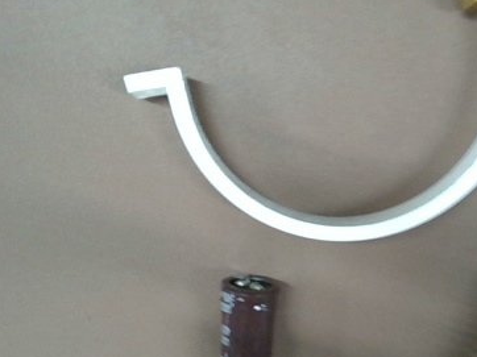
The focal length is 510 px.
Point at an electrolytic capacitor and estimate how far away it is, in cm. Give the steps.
Pixel: (245, 339)
Edges: (220, 340), (272, 343)
Span in the image = √((272 - 220)² + (343 - 340)²) = 52 px
Actual span ≈ 2.5 cm
Distance from the camera = focal length · actual span / span in the image = 510 · 2.5 / 52 = 24.5 cm
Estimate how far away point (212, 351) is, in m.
0.277
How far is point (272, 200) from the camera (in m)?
0.259
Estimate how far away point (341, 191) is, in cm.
25.5
